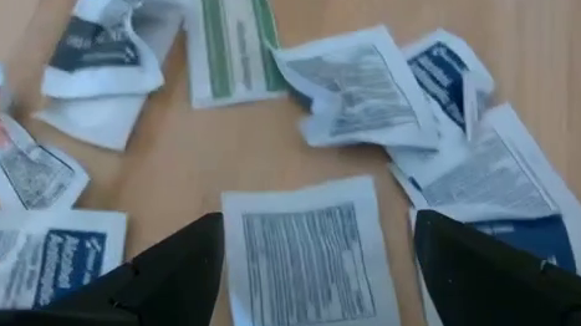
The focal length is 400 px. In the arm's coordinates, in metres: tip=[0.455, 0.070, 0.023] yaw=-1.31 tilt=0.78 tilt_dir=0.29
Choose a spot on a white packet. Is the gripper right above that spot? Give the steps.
White packet: pixel (307, 261)
Where the gripper would land: (315, 240)
Error right in the picture ≈ -0.002 m
Error up in the picture ≈ -0.007 m
Picture right, in the arm's axes = (cos(yaw), sin(yaw)) = (cos(-1.31), sin(-1.31)) = (0.258, -0.966)
Picture up, in the arm's axes = (-sin(yaw), cos(yaw)) = (0.966, 0.258)
Move = error right × picture right + error up × picture up = -0.002 × (0.258, -0.966) + (-0.007) × (0.966, 0.258) = (-0.007, 0.000) m
New position = tip + move = (0.455, 0.070) + (-0.007, 0.000) = (0.448, 0.070) m
Length of the move = √((-0.007)² + 0.000²) = 0.007 m
Lined up (within 0.02 m)? 0.007 < 0.02, so yes
